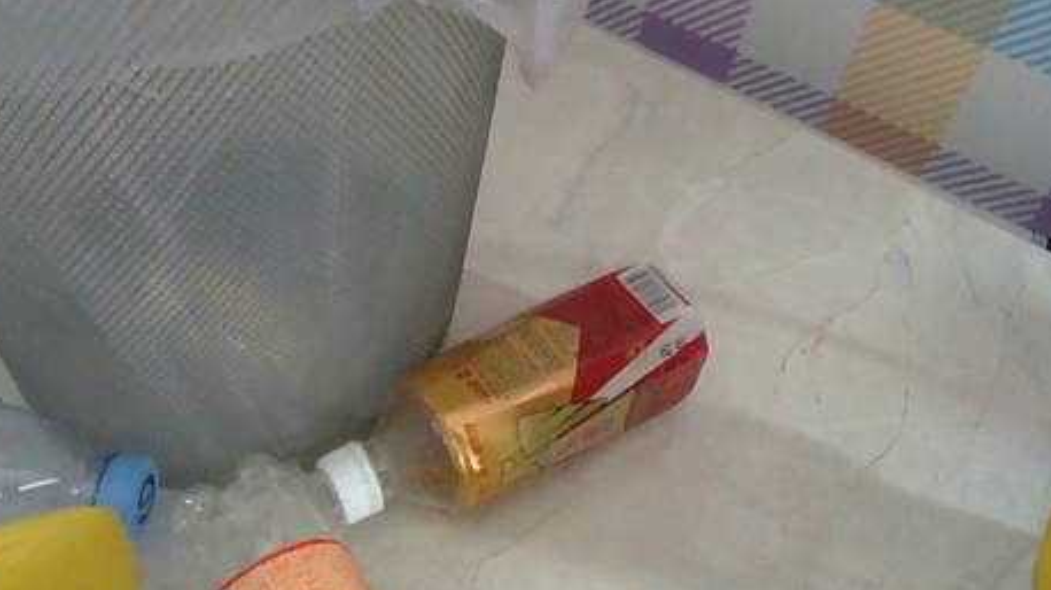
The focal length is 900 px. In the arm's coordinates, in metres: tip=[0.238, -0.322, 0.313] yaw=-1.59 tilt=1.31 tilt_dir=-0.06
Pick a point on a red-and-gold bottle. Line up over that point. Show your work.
Red-and-gold bottle: pixel (547, 396)
Spot straight below the gripper: below the picture
Offset right in the picture ≈ 0.021 m
Offset up in the picture ≈ 0.192 m
Picture right, in the arm's axes = (cos(yaw), sin(yaw)) = (cos(-1.59), sin(-1.59)) = (-0.019, -1.000)
Picture up, in the arm's axes = (-sin(yaw), cos(yaw)) = (1.000, -0.019)
Move = offset right × picture right + offset up × picture up = 0.021 × (-0.019, -1.000) + 0.192 × (1.000, -0.019) = (0.192, -0.025) m
Goal = tip + move = (0.238, -0.322) + (0.192, -0.025) = (0.430, -0.347) m
Length of the move = √(0.192² + (-0.025)²) = 0.194 m
Lined up before the move (within 0.02 m)? 0.194 ≥ 0.02, so no
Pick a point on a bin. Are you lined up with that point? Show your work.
Bin: pixel (180, 258)
Spot straight below the gripper: below the picture
Offset right in the picture ≈ -0.112 m
Offset up in the picture ≈ 0.166 m
Picture right, in the arm's axes = (cos(yaw), sin(yaw)) = (cos(-1.59), sin(-1.59)) = (-0.019, -1.000)
Picture up, in the arm's axes = (-sin(yaw), cos(yaw)) = (1.000, -0.019)
Move = offset right × picture right + offset up × picture up = -0.112 × (-0.019, -1.000) + 0.166 × (1.000, -0.019) = (0.168, 0.109) m
Goal = tip + move = (0.238, -0.322) + (0.168, 0.109) = (0.406, -0.213) m
Length of the move = √(0.168² + 0.109²) = 0.200 m
Lined up (within 0.02 m)? 0.200 ≥ 0.02, so no
